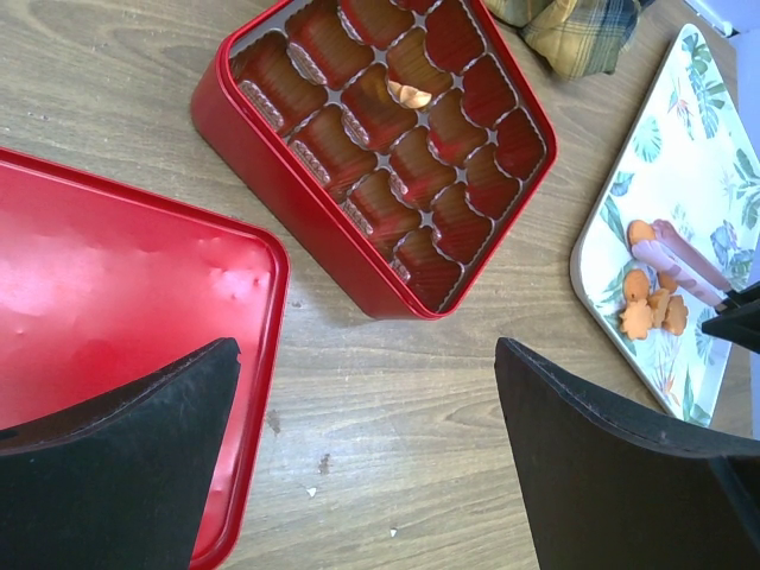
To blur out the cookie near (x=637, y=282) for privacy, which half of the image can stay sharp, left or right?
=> left
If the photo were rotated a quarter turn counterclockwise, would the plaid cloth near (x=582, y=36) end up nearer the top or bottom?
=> top
